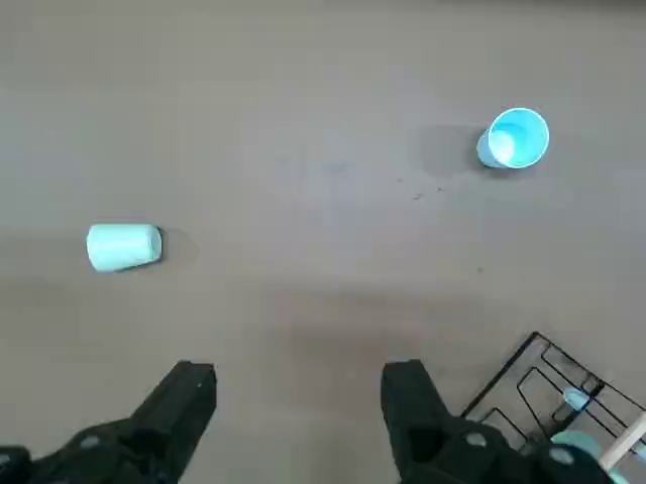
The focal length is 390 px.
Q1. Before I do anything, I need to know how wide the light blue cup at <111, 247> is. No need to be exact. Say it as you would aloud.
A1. Seven centimetres.

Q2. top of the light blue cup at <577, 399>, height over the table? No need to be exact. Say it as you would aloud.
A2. Six centimetres.

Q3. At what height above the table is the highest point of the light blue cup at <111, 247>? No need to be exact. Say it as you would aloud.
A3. Seven centimetres.

